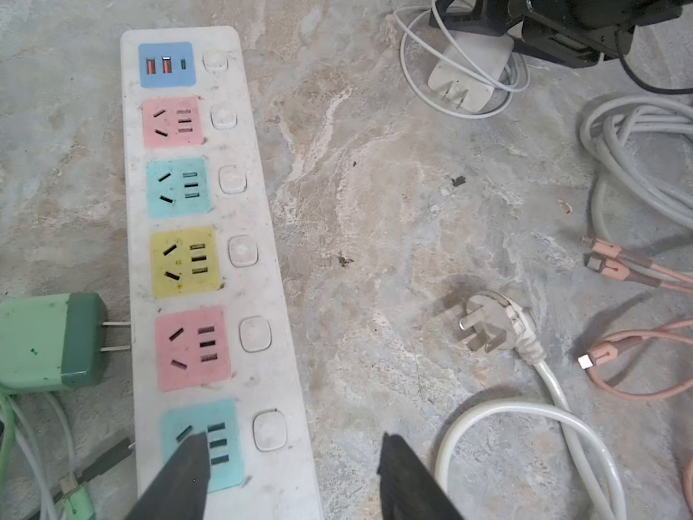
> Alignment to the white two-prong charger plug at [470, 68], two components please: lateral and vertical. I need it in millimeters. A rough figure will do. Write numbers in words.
Right: one hundred thirty-five millimetres / up: fifty-nine millimetres
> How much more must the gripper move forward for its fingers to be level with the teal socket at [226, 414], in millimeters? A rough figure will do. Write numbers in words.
Sixty-five millimetres
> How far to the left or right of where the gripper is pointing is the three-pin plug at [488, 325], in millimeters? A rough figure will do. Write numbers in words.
Right: one hundred eighteen millimetres
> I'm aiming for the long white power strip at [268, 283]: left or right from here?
Left
